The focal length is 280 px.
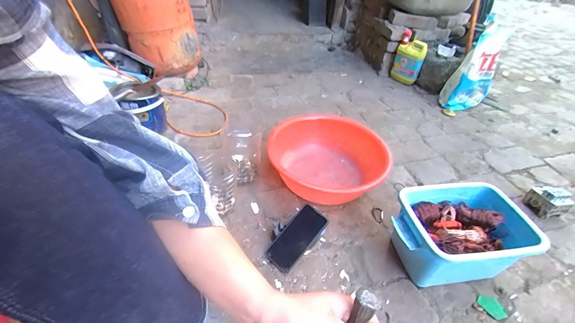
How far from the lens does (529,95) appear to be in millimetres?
1452

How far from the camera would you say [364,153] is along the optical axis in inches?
36.68

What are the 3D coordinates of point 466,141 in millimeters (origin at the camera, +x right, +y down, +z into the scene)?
(706, -81, 1105)

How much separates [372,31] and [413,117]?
26.56 inches

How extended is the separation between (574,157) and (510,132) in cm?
21.6

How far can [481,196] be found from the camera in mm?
669

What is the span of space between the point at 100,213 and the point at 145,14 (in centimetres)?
120.7

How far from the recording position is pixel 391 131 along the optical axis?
1.167 meters

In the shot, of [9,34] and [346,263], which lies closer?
[9,34]

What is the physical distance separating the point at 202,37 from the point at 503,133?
1.621 metres

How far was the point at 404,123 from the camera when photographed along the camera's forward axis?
47.12 inches

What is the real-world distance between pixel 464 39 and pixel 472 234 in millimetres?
1248

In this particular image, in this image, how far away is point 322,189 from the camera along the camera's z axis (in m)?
0.703

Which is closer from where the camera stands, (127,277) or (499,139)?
(127,277)

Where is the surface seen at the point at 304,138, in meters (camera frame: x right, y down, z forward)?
(0.058, -0.081, 0.975)

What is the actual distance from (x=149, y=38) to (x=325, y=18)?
1.135 m

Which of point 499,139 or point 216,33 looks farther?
point 216,33

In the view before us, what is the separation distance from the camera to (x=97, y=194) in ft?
0.722

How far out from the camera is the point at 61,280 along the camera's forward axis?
200 millimetres

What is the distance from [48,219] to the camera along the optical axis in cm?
18.6

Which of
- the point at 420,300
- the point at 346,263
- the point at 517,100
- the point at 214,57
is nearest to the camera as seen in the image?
the point at 420,300

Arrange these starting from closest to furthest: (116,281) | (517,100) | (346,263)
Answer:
(116,281) < (346,263) < (517,100)

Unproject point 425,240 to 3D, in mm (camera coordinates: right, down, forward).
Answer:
(273, 156, 555)
